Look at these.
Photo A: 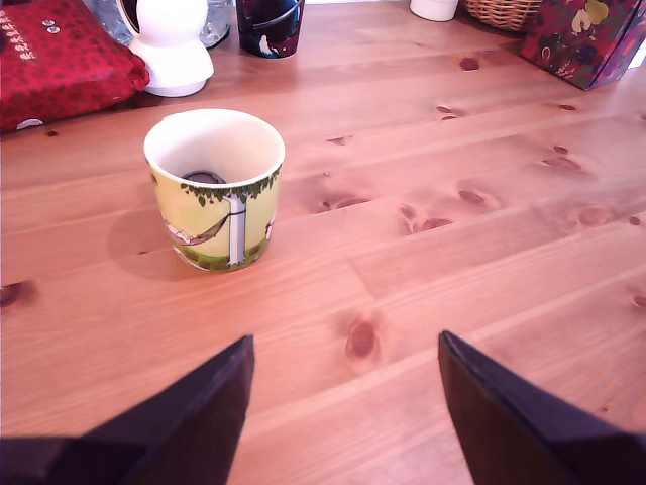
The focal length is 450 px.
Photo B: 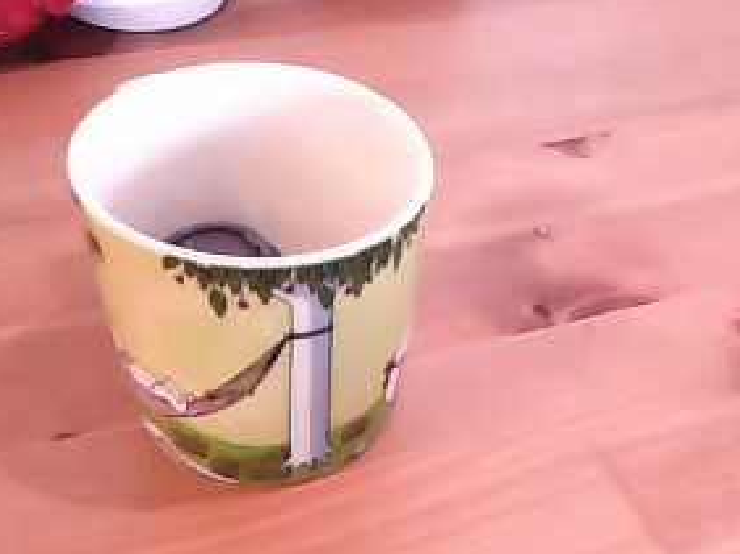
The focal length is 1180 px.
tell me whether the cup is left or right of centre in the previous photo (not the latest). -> left
